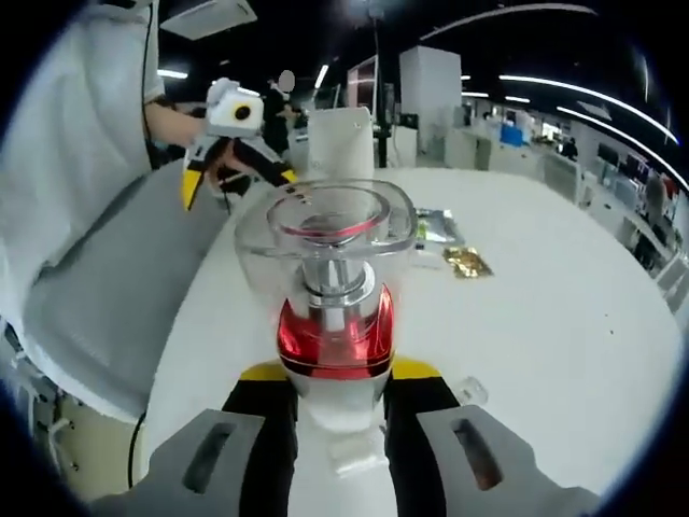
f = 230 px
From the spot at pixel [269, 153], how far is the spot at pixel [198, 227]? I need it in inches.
8.1 in.
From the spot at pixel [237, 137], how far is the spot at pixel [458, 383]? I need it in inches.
15.2 in.
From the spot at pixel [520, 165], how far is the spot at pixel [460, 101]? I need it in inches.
103.8 in.
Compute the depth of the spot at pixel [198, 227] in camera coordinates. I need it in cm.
36.7 cm.
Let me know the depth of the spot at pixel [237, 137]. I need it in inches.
10.4 in.
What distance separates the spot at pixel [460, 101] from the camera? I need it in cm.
327.1 cm.
